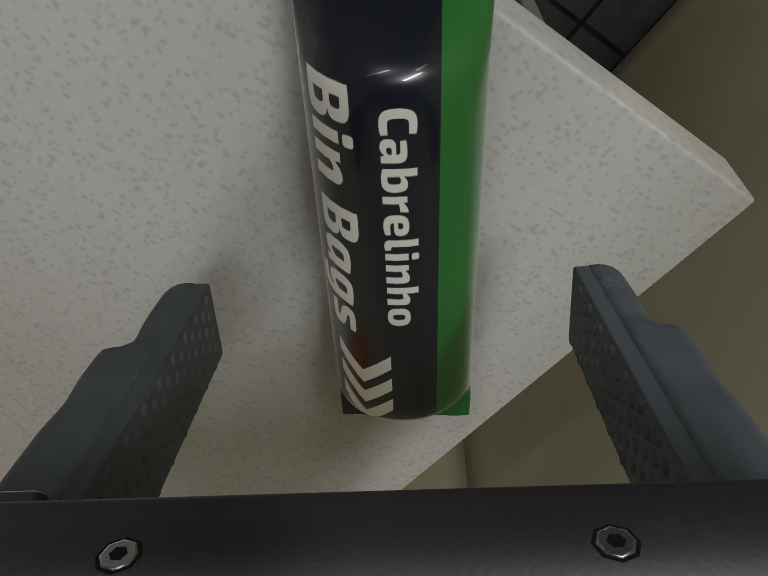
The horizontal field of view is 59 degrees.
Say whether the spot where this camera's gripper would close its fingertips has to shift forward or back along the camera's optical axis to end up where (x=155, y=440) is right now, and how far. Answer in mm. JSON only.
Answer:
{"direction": "back", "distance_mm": 40}

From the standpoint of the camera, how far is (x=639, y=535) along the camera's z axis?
2.69 inches

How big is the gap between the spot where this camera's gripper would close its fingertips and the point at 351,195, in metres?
0.04

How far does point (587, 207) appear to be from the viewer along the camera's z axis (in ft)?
0.79

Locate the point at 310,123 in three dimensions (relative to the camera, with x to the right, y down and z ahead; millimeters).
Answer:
(-19, -43, 178)

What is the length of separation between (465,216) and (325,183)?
4.0 centimetres

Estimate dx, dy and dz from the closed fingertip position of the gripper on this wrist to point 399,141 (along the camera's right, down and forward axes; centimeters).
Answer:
(0.2, -4.1, 0.3)

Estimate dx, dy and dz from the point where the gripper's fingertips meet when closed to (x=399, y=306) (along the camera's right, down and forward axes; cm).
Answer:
(0.3, 0.0, 3.8)

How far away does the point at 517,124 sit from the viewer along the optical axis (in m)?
0.22

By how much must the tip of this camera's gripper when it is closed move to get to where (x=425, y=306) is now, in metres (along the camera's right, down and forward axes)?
(0.011, 0.000, 0.039)

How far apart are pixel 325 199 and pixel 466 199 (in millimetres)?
39

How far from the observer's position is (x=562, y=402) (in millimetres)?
897

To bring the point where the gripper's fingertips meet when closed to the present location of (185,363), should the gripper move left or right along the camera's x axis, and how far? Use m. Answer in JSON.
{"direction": "left", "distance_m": 0.043}

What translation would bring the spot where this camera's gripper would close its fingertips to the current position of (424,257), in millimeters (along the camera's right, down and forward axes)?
(10, -14, 27)

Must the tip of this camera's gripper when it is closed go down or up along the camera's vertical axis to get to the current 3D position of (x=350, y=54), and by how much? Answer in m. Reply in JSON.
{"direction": "up", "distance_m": 0.060}

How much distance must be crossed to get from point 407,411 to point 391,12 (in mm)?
130

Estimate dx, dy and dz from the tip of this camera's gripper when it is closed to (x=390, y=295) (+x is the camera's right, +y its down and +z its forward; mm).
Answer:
(0, -3, 35)

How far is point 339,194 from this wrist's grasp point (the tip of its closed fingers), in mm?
38

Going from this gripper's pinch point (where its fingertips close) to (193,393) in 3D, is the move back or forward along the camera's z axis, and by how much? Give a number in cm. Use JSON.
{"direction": "back", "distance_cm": 1.9}

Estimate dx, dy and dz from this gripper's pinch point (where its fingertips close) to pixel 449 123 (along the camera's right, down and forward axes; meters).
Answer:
(0.014, -0.046, 0.003)
